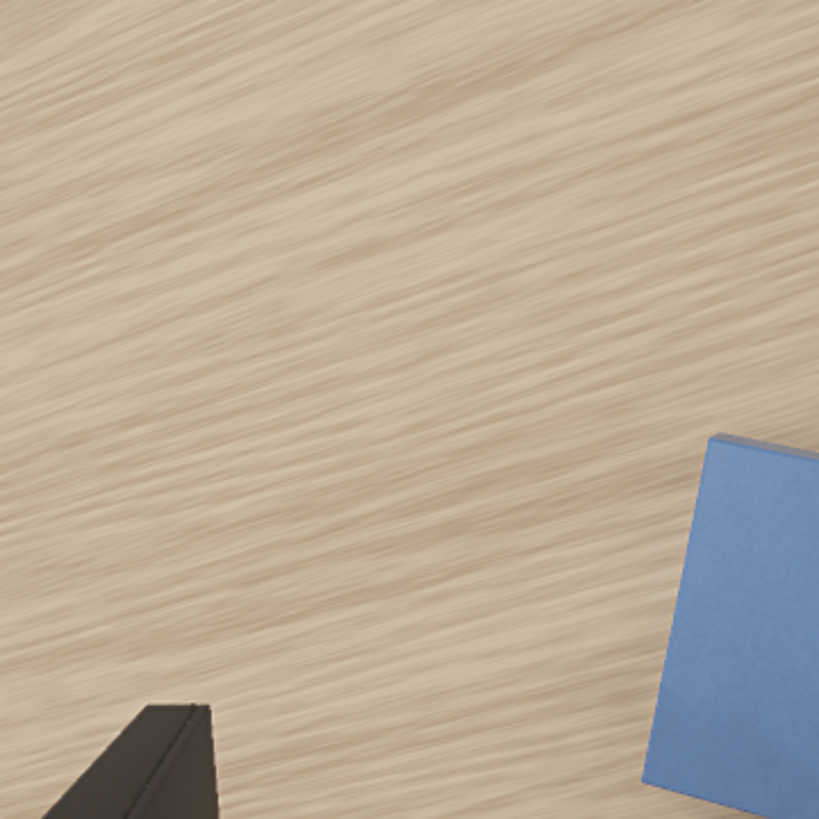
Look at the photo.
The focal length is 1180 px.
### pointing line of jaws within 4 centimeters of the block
yep

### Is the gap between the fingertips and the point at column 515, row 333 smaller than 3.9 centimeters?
nope

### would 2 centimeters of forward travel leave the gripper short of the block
yep

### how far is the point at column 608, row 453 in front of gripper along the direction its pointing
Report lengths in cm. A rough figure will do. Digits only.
7

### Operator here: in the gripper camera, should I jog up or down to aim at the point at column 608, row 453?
up

